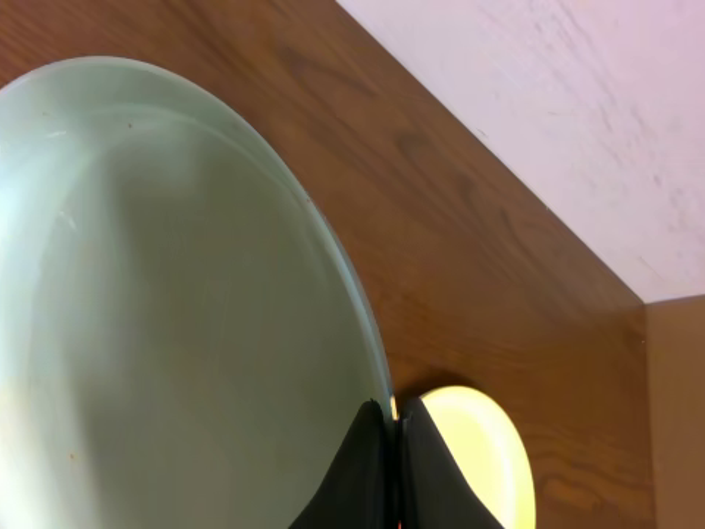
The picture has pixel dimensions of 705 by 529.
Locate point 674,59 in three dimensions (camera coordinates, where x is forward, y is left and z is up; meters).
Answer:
(0.412, -0.293, 0.186)

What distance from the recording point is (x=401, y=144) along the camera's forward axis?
471mm

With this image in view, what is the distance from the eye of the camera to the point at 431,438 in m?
0.07

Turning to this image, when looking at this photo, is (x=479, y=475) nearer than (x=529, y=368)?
Yes

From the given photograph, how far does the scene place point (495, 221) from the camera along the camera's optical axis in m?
0.55

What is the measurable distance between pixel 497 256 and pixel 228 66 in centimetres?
33.7

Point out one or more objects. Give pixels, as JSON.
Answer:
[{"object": "pale mint plate", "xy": [134, 294]}]

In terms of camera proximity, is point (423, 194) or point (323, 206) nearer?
point (323, 206)

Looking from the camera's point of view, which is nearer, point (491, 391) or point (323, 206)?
point (323, 206)

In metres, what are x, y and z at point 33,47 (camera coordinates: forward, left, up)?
(0.280, 0.182, 0.124)

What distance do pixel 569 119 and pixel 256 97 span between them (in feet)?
1.10

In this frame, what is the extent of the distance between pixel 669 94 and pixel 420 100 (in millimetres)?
244

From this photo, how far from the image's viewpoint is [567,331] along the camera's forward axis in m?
0.59

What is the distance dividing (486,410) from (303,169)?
0.856 feet

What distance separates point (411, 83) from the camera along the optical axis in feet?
1.66

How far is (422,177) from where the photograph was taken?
18.85 inches

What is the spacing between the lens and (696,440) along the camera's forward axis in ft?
2.08

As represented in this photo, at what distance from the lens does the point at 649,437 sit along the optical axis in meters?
0.67
